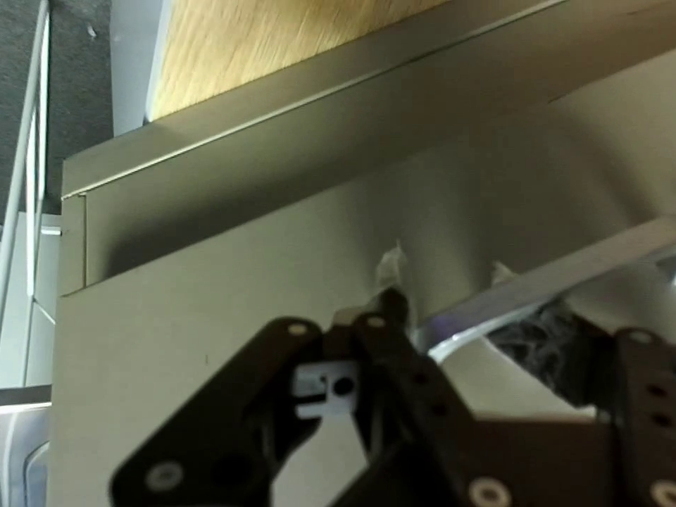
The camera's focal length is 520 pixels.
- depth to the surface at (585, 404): 10.5 centimeters
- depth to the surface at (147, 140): 29.3 centimeters
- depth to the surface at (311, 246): 20.9 centimeters
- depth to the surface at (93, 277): 24.5 centimeters
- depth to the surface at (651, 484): 7.0 centimeters
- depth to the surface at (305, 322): 12.3 centimeters
